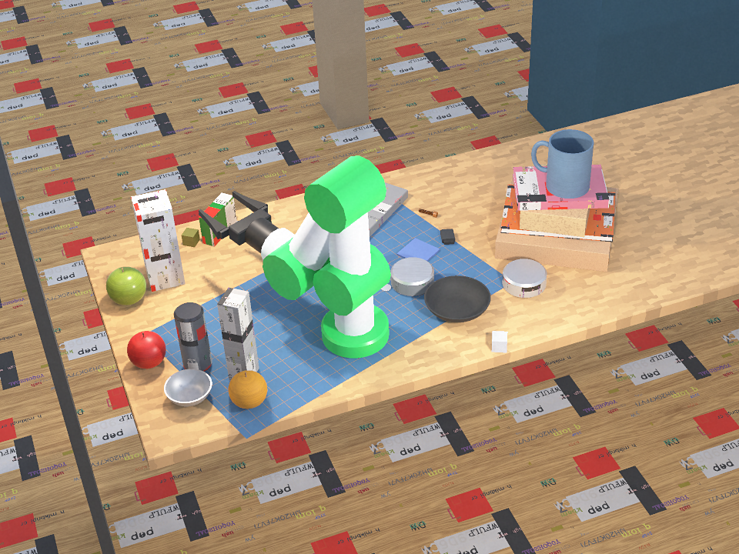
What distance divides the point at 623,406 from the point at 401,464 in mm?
622

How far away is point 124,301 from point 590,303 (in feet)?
2.937

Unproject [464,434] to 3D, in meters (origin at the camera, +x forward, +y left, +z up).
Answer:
(3.219, -0.249, -0.412)

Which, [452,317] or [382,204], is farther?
[382,204]

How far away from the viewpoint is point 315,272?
2.223m

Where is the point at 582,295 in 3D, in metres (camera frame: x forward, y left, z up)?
(2.374, -0.411, -0.035)

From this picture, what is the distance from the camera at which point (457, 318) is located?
7.645 ft

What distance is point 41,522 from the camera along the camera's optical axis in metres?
3.048

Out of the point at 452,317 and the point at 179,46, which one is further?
the point at 179,46

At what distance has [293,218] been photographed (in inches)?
102.19

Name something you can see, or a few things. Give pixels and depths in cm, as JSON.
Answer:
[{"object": "box", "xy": [158, 240], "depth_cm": 235.8}, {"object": "can", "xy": [524, 278], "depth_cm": 236.4}]

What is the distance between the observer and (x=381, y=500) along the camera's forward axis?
120.50 inches

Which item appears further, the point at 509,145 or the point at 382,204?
the point at 509,145

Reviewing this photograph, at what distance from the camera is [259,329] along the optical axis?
233.3 cm

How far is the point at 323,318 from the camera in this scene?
7.541 feet

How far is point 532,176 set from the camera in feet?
8.105

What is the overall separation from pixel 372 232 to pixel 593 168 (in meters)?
0.468

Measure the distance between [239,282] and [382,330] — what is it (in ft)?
1.126
